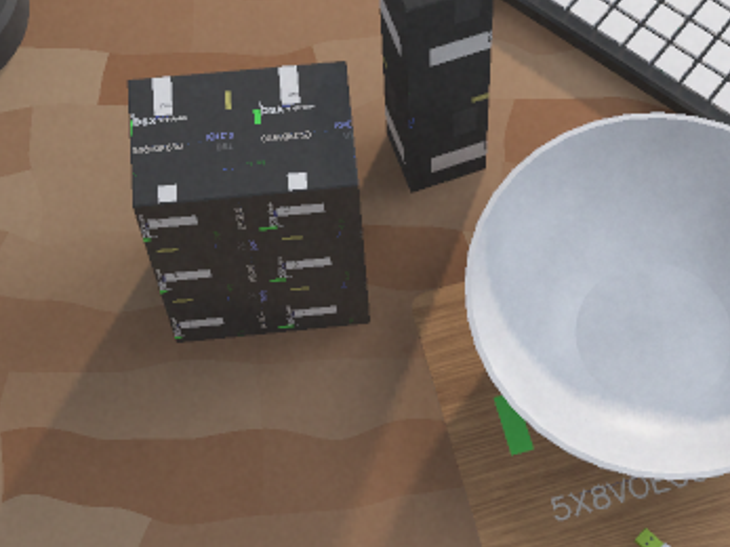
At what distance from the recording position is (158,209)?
836 millimetres

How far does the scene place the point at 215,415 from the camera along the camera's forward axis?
3.133 ft

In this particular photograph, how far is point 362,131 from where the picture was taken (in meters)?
1.020

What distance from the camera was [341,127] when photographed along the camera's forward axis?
33.27 inches

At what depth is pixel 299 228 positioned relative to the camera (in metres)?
0.866

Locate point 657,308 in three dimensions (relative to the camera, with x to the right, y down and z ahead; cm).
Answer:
(15.1, 1.8, 96.6)

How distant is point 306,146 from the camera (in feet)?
2.762

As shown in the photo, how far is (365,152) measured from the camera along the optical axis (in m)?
1.015

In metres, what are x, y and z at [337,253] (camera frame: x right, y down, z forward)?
(-0.013, -0.010, 0.893)

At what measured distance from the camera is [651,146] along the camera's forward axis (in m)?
0.960
